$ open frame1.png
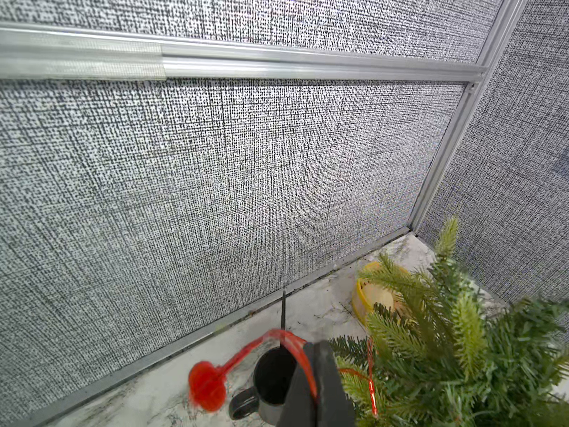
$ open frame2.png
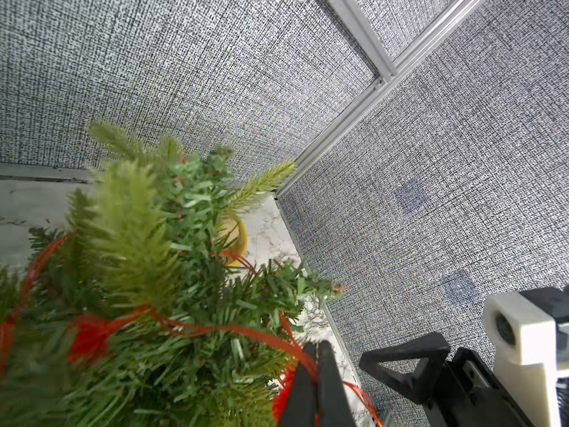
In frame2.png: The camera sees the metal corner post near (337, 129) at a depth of 0.682 metres.
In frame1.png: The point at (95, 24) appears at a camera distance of 0.245 metres.
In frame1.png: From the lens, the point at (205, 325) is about 0.549 metres away.
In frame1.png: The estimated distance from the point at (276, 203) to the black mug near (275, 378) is 0.414 metres.
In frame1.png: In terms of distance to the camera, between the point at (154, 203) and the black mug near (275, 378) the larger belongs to the point at (154, 203).
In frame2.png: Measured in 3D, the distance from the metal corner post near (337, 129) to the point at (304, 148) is 0.114 metres.
